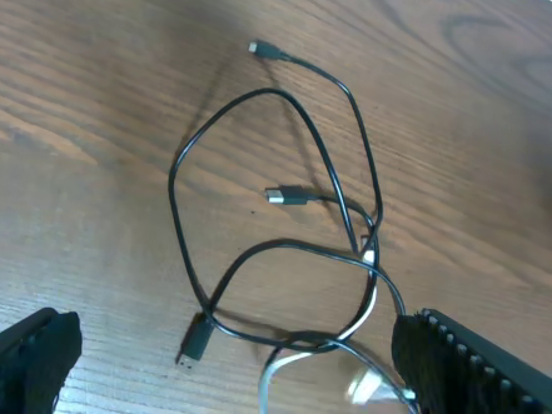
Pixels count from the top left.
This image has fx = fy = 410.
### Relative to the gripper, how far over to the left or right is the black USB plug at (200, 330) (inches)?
left by 1.2

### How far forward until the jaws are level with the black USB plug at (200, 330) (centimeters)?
15.8

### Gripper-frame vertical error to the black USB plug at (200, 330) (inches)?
down by 6.3

